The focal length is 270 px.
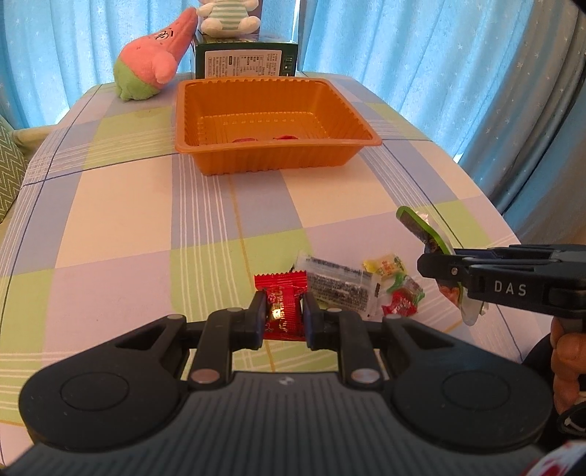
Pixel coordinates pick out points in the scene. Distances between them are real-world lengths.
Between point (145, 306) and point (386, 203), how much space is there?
0.320 meters

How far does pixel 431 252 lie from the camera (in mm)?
191

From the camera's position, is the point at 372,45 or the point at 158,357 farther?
the point at 372,45

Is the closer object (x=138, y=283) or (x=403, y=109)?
(x=138, y=283)

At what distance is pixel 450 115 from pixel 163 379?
3.723 ft

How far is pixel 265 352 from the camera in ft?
0.701

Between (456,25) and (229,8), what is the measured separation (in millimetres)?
789

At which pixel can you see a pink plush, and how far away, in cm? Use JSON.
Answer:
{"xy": [154, 59], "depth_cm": 41.9}

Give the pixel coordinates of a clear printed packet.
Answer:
(336, 285)

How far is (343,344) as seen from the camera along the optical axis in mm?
76

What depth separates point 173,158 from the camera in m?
0.360

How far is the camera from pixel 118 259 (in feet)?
0.804

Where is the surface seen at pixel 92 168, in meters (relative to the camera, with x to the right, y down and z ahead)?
(-0.292, -0.096, 0.327)

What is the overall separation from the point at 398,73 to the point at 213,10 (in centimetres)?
65.6

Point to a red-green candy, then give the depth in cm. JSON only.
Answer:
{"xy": [402, 298], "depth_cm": 24.8}

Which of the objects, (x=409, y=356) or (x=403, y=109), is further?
(x=403, y=109)

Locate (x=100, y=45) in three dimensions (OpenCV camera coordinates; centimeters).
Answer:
(-62.3, -62.0, 58.6)

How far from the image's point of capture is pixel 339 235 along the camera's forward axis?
0.310 m

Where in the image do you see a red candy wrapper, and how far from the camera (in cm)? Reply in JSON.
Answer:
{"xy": [284, 307], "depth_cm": 14.3}

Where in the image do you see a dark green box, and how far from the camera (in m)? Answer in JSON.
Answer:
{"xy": [245, 60], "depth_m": 0.446}

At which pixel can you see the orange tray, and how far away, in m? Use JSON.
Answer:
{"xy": [271, 153], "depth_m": 0.332}

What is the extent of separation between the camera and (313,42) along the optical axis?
711mm

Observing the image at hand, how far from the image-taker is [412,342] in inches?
2.87
